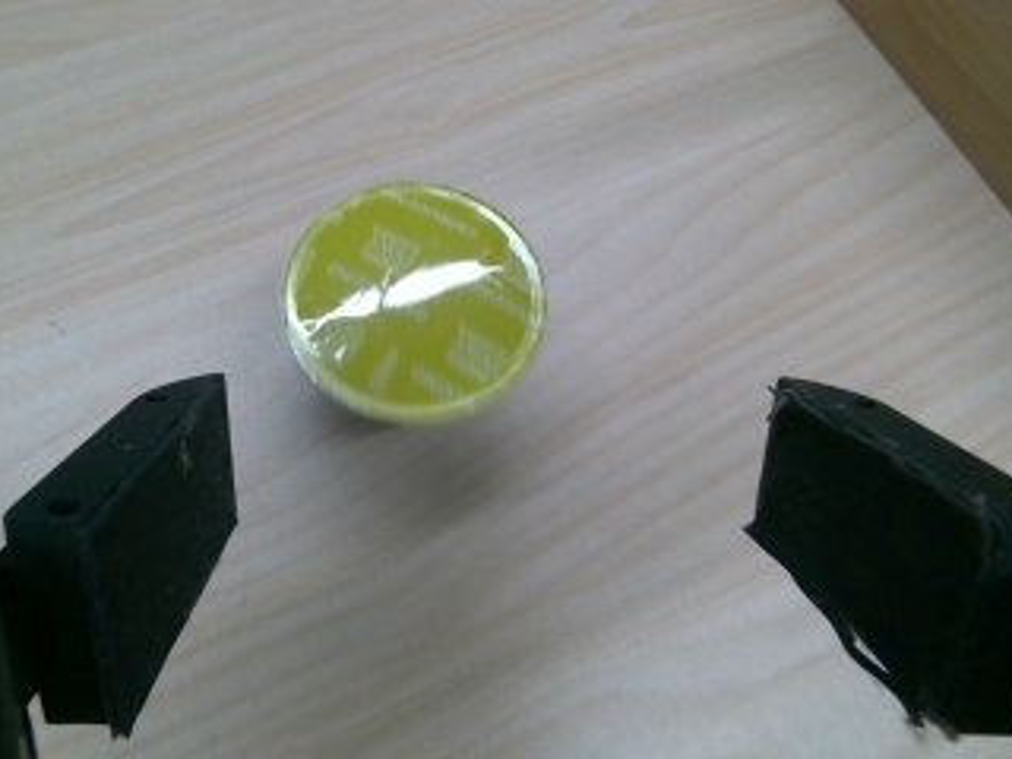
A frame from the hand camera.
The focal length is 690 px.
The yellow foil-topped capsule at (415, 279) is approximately 0.049 meters in width.
